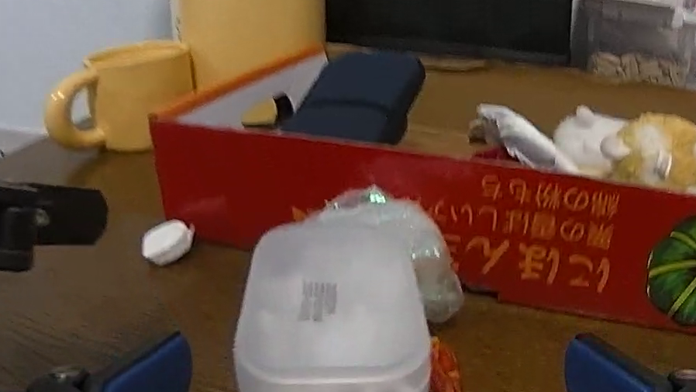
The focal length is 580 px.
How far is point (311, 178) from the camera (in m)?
0.269
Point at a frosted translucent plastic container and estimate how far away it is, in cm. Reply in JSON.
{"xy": [333, 340], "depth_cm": 10.0}
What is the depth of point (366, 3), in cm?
58.2
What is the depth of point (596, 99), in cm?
42.4
